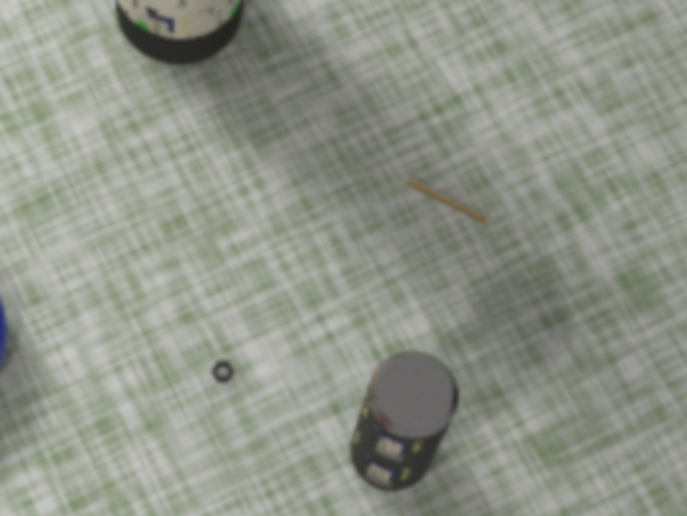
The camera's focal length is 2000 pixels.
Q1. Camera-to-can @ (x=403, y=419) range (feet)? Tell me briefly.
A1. Roughly 3.8 feet.

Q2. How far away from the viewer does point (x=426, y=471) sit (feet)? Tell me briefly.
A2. About 4.2 feet from the camera.

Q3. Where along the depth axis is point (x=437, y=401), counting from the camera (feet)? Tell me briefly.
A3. Depth: 3.8 feet.

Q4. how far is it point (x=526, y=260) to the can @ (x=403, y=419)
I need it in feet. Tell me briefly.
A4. Roughly 0.7 feet in a straight line.

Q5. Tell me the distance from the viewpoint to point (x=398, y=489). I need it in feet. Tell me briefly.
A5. It's 4.1 feet away.

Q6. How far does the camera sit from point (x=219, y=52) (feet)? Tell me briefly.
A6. Point (x=219, y=52) sits about 4.5 feet away.

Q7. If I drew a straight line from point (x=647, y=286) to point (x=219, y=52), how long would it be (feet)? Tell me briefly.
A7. Best guess: 1.1 feet.

